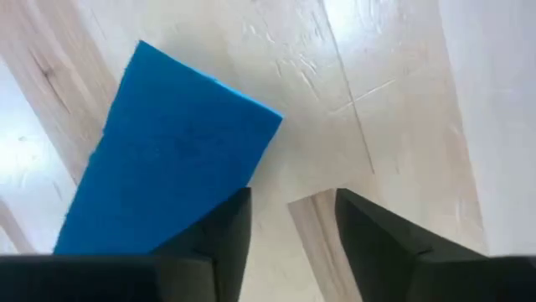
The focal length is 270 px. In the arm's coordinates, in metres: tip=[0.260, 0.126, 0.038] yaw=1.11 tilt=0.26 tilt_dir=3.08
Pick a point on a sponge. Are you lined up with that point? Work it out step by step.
Sponge: at (172, 168)
Going straight down, the gripper lands at: (295, 186)
Gap right in the picture: about -0.050 m
Gap up in the picture: about 0.012 m
Picture right, in the arm's axes = (cos(yaw), sin(yaw)) = (cos(1.11), sin(1.11)) = (0.445, 0.896)
Picture up, in the arm's axes = (-sin(yaw), cos(yaw)) = (-0.896, 0.445)
Move = gap right * picture right + gap up * picture up = -0.050 * (0.445, 0.896) + 0.012 * (-0.896, 0.445) = (-0.033, -0.039) m
New position = tip + move = (0.260, 0.126) + (-0.033, -0.039) = (0.227, 0.087) m
Length of the move = sqrt((-0.033)^2 + (-0.039)^2) = 0.051 m
Lined up (within 0.02 m)? 0.051 >= 0.02, so no
